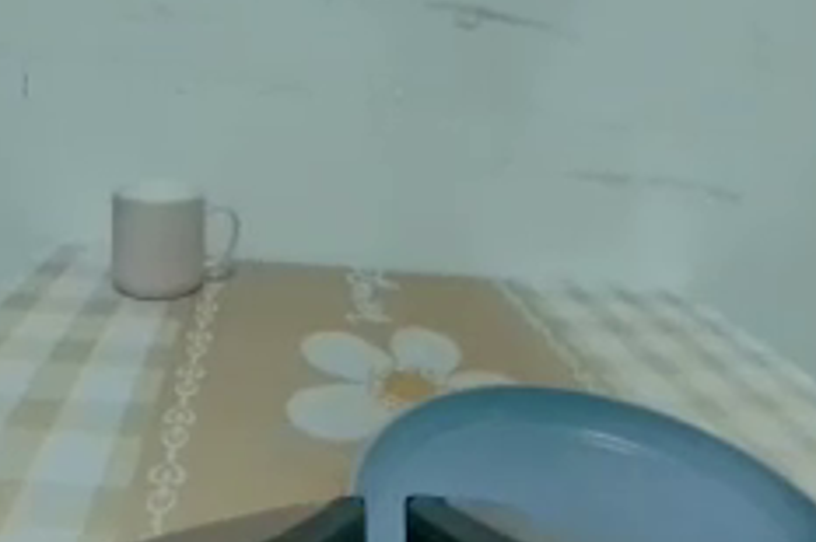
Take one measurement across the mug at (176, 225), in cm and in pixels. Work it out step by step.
Physical span ≈ 9.9 cm
Edge pixels: (176, 183), (176, 295)
Span in the image = 295 - 183 = 112 px
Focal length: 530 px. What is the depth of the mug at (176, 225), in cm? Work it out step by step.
Depth = focal length · physical span / span in the image = 530 · 9.9 / 112 = 46.8 cm
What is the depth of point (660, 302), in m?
0.61
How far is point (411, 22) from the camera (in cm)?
50.8
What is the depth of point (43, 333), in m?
0.37
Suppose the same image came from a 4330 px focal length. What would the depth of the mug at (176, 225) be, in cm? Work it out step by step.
Depth = focal length · physical span / span in the image = 4330 · 9.9 / 112 = 382.7 cm
